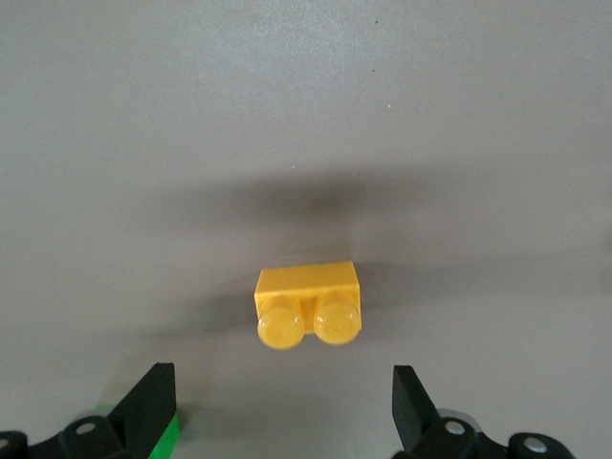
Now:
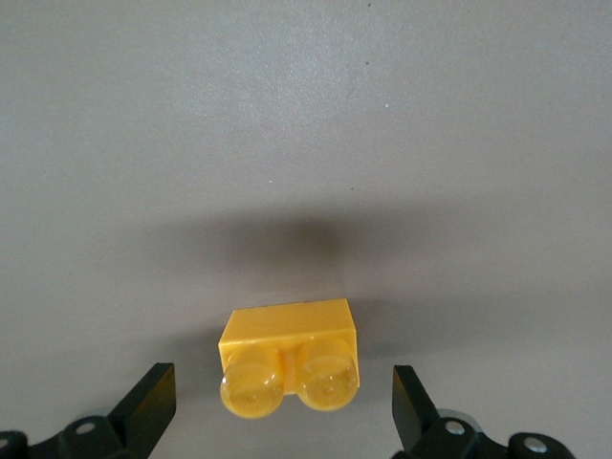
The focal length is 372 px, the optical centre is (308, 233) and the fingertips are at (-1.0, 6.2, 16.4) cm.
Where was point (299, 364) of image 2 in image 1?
[315, 310]
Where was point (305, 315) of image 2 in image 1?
[320, 274]
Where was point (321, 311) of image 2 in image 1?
[332, 271]
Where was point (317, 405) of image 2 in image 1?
[330, 340]
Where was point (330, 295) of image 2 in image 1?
[339, 258]
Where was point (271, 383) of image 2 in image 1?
[294, 324]
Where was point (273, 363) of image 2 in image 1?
[296, 309]
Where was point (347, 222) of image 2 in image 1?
[355, 196]
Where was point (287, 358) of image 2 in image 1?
[306, 306]
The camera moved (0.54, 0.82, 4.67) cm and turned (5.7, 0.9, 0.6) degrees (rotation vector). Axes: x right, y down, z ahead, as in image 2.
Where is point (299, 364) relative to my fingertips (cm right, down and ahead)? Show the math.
Same point in image 1: (315, 310)
Lens distortion: small
Corrected for the turn = (315, 310) rotated by (-5.7, -0.9, -0.6) degrees = (310, 349)
Disparity in y = 349 - 364 = -15 px
Pixels from centre = 349 - 233 = 116 px
Depth = (focal length × move down - pixels from centre × move ahead) / disparity = (372 × 0.82 - 116 × 4.67) / (-15) = (305.04 - 541.72) / (-15) = -236.68 / (-15) = 15.8 cm
Right of the camera = (x - centre x) × depth / focal length = (299 - 308) × 15.8 / 372 = -0.4 cm
Down from the camera = (y - centre y) × depth / focal length = (364 - 233) × 15.8 / 372 = 5.6 cm
Offset = (right, down, depth) - fingertips = (-0.4, 5.6, 15.8) - (-1.0, 6.2, 16.4) = (0.6, -0.6, -0.6) cm
Between the fingers? yes
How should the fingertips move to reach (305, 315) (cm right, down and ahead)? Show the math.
Same point in image 1: (320, 274)
Lens distortion: small, but the point shifts too little to triangulate reliably
Depth ≈ 18.7 cm
Right of the camera = (x - centre x) × depth / focal length = (305 - 308) × 18.7 / 372 = -0.2 cm
Down from the camera = (y - centre y) × depth / focal length = (315 - 233) × 18.7 / 372 = 4.1 cm
Offset = (right, down, depth) - fingertips = (-0.2, 4.1, 18.7) - (-1.0, 6.2, 16.4) = (0.8, -2.1, 2.3) cm
Between the fingers? no
